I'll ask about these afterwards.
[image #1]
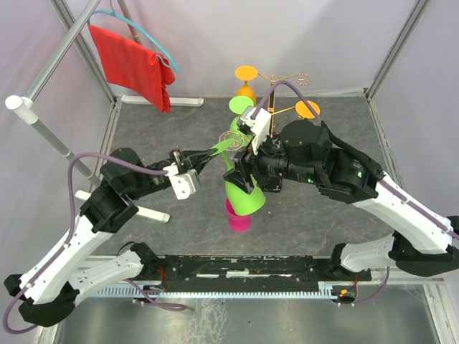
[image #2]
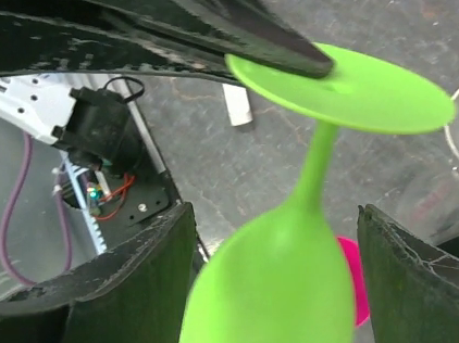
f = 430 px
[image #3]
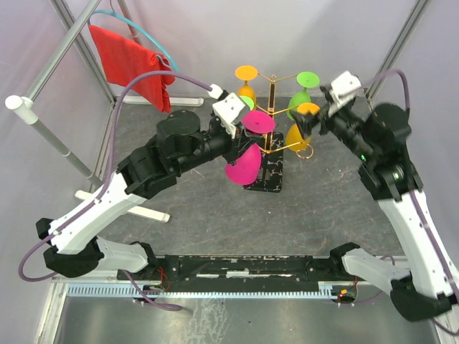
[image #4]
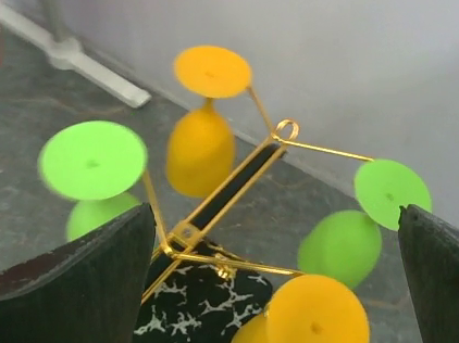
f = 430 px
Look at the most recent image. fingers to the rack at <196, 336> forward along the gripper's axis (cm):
9.0
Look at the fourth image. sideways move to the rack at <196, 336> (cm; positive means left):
+10.2
